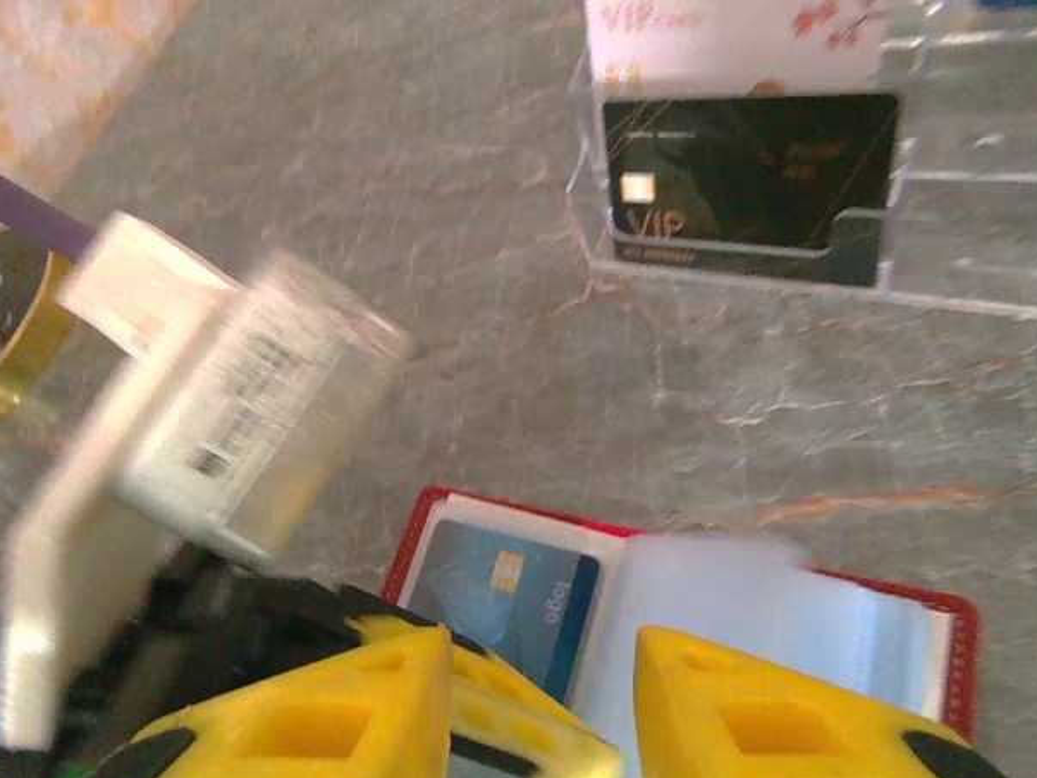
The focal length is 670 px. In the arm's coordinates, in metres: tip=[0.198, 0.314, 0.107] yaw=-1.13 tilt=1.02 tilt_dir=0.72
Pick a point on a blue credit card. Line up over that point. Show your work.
Blue credit card: pixel (503, 594)
Going straight down, the gripper lands at: (700, 711)
Error right in the image: about -0.052 m
Error up in the image: about 0.032 m
Image right, in the arm's axes = (cos(yaw), sin(yaw)) = (cos(-1.13), sin(-1.13)) = (0.427, -0.904)
Image up, in the arm's axes = (-sin(yaw), cos(yaw)) = (0.904, 0.427)
Move = error right * image right + error up * image up = -0.052 * (0.427, -0.904) + 0.032 * (0.904, 0.427) = (0.007, 0.061) m
New position = tip + move = (0.198, 0.314) + (0.007, 0.061) = (0.205, 0.375) m
Length of the move = sqrt(0.007^2 + 0.061^2) = 0.061 m
Lined up before moving (within 0.02 m)? 0.061 >= 0.02, so no
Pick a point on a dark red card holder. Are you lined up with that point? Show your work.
Dark red card holder: pixel (437, 517)
Going straight down, the gripper lands at: (700, 711)
Error right in the image: about -0.079 m
Error up in the image: about 0.062 m
Image right, in the arm's axes = (cos(yaw), sin(yaw)) = (cos(-1.13), sin(-1.13)) = (0.427, -0.904)
Image up, in the arm's axes = (-sin(yaw), cos(yaw)) = (0.904, 0.427)
Move = error right * image right + error up * image up = -0.079 * (0.427, -0.904) + 0.062 * (0.904, 0.427) = (0.022, 0.098) m
New position = tip + move = (0.198, 0.314) + (0.022, 0.098) = (0.220, 0.412) m
Length of the move = sqrt(0.022^2 + 0.098^2) = 0.100 m
Lined up (within 0.02 m)? 0.100 >= 0.02, so no
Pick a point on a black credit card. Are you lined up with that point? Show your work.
Black credit card: pixel (743, 172)
Going straight down, the gripper lands at: (700, 711)
Error right in the image: about 0.037 m
Error up in the image: about 0.141 m
Image right, in the arm's axes = (cos(yaw), sin(yaw)) = (cos(-1.13), sin(-1.13)) = (0.427, -0.904)
Image up, in the arm's axes = (-sin(yaw), cos(yaw)) = (0.904, 0.427)
Move = error right * image right + error up * image up = 0.037 * (0.427, -0.904) + 0.141 * (0.904, 0.427) = (0.143, 0.027) m
New position = tip + move = (0.198, 0.314) + (0.143, 0.027) = (0.341, 0.341) m
Length of the move = sqrt(0.143^2 + 0.027^2) = 0.146 m
Lined up (within 0.02 m)? 0.146 >= 0.02, so no
